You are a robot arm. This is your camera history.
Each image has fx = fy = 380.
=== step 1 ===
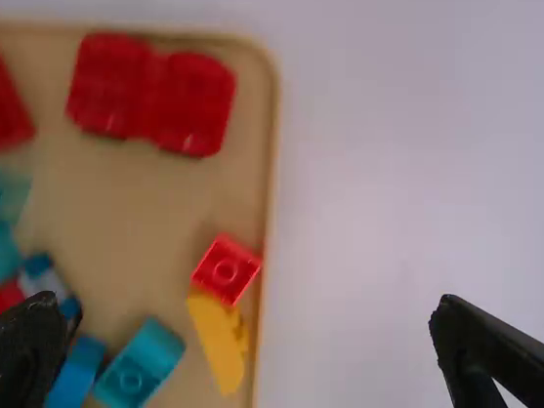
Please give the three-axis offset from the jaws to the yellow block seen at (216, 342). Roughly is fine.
Move the gripper 1in to the left, 4in down and 3in forward.
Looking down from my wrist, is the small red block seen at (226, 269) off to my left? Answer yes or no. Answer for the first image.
yes
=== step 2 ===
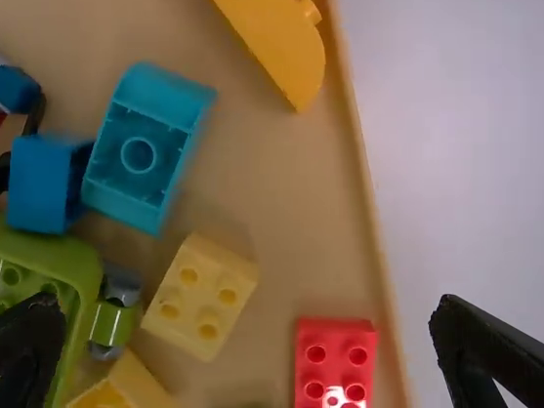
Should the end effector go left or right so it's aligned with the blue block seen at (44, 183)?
Left, as far as I can tell.
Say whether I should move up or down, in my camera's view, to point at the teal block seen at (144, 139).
In the picture, up.
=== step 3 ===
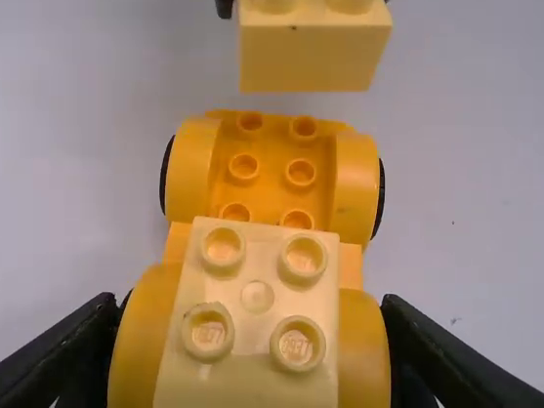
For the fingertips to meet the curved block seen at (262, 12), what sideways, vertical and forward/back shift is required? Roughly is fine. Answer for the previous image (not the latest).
Move 0in to the right, 3in up and 2in forward.
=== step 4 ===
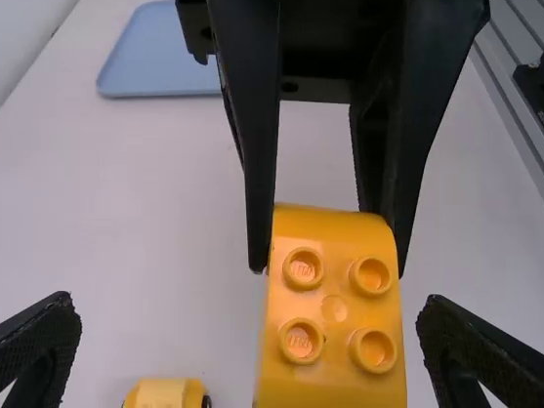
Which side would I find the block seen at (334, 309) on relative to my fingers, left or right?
That's right.
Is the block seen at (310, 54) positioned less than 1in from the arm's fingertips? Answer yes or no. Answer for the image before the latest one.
no
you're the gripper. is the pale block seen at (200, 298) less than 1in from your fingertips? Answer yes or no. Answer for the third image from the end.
no
